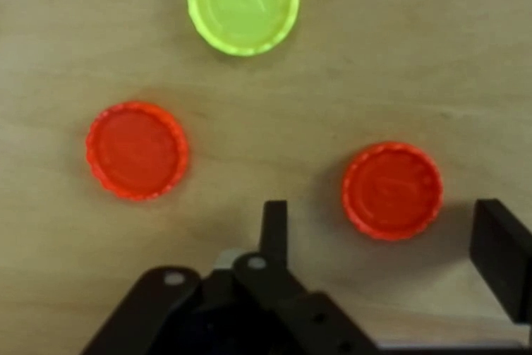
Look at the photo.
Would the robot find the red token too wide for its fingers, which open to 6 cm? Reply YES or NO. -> NO
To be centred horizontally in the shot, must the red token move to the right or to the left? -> left
